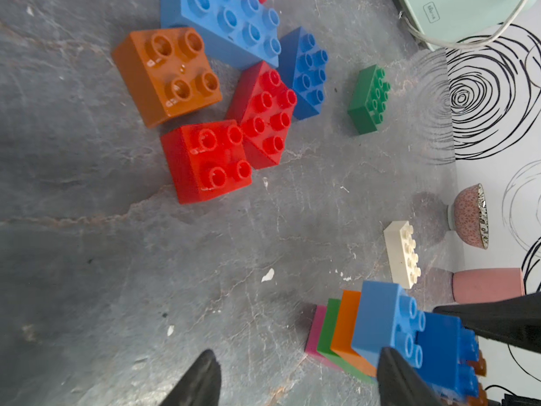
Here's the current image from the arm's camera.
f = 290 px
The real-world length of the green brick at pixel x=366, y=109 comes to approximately 7.0 centimeters.
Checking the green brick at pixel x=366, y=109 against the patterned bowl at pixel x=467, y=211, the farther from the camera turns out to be the patterned bowl.
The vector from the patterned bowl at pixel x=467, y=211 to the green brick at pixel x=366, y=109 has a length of 36.8 centimeters.
